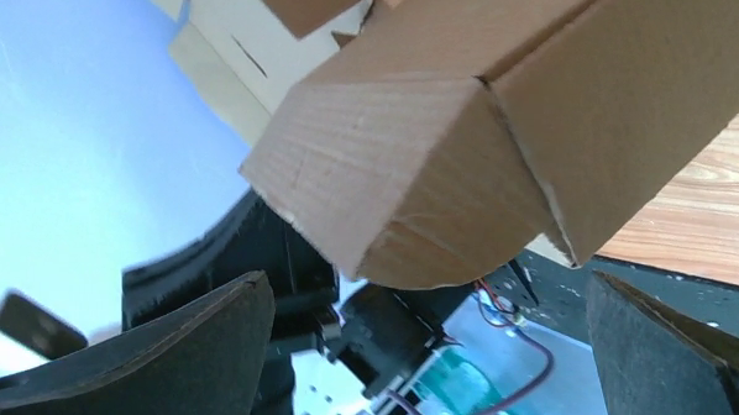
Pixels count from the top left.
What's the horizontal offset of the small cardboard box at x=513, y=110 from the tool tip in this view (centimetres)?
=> 2.3 centimetres right
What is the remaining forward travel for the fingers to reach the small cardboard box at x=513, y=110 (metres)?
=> 0.007 metres
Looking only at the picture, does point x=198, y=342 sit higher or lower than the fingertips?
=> lower
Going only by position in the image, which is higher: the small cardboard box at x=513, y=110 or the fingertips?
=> the small cardboard box at x=513, y=110
